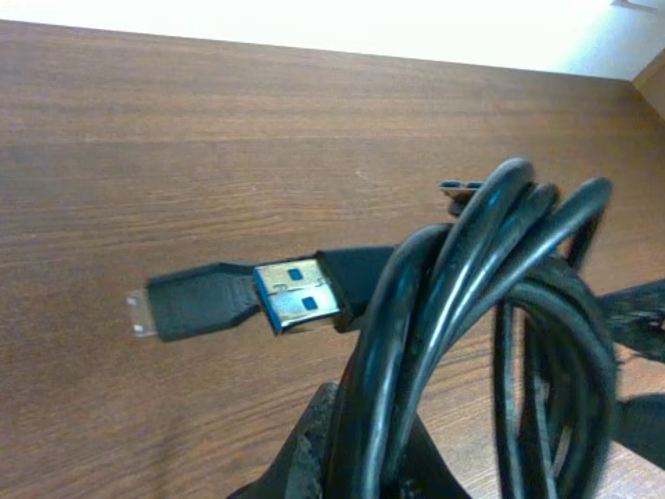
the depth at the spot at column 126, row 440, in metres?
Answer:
about 0.275 metres
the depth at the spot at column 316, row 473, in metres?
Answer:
about 0.061 metres
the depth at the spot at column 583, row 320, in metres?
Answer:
about 0.102 metres
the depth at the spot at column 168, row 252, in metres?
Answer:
about 0.347 metres
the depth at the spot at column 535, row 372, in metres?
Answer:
about 0.124 metres
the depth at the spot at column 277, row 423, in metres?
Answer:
about 0.304 metres
